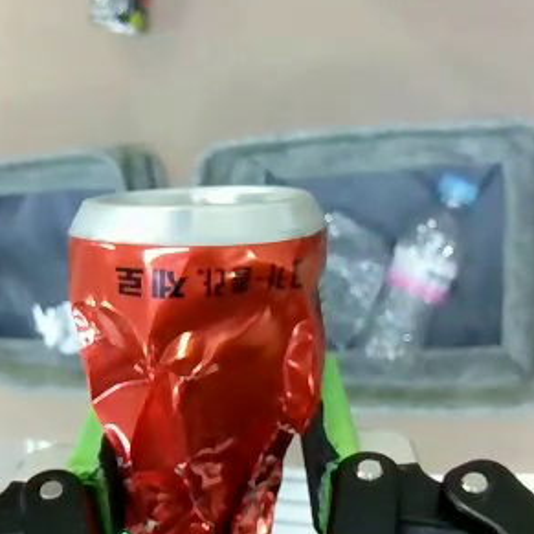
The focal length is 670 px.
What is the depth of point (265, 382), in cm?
11.7
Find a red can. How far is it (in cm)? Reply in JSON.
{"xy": [193, 294], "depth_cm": 11.1}
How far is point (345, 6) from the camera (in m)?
0.566
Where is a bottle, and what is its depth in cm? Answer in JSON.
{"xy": [426, 259], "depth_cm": 50.4}
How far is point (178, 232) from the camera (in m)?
0.111
